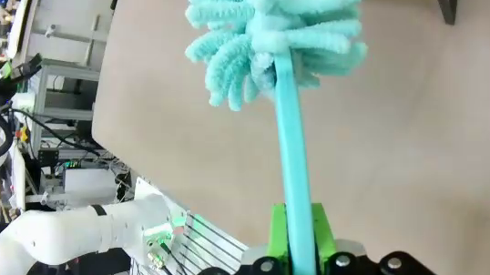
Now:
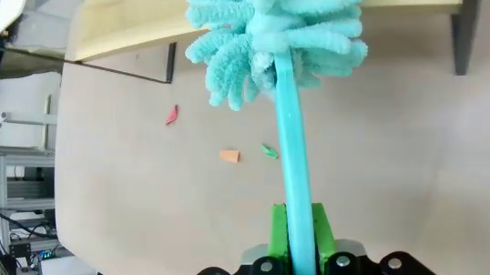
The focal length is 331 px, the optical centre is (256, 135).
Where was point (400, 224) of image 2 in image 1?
[383, 138]
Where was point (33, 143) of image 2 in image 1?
[76, 59]
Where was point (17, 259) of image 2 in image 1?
[42, 169]
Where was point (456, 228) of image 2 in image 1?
[429, 151]
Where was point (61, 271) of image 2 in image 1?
[83, 182]
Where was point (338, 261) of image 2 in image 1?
on the gripper
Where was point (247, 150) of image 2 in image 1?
hidden
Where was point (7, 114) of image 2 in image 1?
[56, 26]
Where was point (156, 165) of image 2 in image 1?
[194, 69]
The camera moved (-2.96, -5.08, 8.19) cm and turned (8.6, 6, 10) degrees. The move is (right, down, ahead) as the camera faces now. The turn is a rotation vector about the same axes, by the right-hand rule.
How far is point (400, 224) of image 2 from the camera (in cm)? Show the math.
Same point in image 1: (383, 138)
Lens distortion: too large to triangulate
Depth ≈ 30.1 cm
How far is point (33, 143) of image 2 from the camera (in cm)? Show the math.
Same point in image 1: (76, 59)
Lens distortion: too large to triangulate
Depth ≈ 257.3 cm
